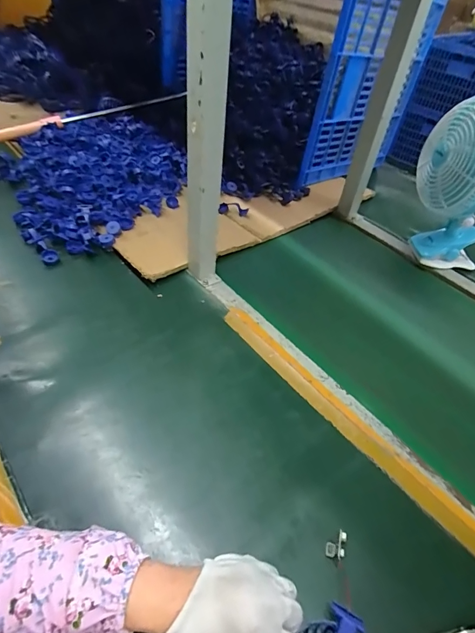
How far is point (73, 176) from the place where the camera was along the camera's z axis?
30.36 inches

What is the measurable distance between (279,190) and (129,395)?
62.0 cm

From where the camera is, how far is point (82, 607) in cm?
30.3

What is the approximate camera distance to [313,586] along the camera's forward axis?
36.6cm

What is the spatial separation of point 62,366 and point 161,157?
1.880ft

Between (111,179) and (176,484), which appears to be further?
(111,179)

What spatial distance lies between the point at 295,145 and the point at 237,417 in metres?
0.74

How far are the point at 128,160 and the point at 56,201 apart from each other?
0.18 metres

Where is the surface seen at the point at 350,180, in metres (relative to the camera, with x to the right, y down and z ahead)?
(0.257, -0.309, 0.840)

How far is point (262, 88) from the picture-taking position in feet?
3.27

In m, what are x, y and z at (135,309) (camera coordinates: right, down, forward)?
(-0.172, -0.011, 0.627)

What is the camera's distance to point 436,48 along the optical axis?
6.782 feet

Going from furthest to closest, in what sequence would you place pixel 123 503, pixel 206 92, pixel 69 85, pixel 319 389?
pixel 69 85
pixel 319 389
pixel 206 92
pixel 123 503

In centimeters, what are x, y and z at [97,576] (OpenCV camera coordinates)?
(-11.9, 22.1, 31.4)

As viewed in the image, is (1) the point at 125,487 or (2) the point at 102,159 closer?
(1) the point at 125,487

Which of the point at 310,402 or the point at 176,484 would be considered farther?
the point at 310,402

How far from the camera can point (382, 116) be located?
2.387 feet

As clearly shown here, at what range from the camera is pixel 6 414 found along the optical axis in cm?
47.9

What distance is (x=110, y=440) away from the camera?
46.6 cm

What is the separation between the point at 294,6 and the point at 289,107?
0.37m

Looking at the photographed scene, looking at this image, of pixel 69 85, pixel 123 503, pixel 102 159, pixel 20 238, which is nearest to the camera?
pixel 123 503

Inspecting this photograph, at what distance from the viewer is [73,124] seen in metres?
0.92

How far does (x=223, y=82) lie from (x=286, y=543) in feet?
1.78
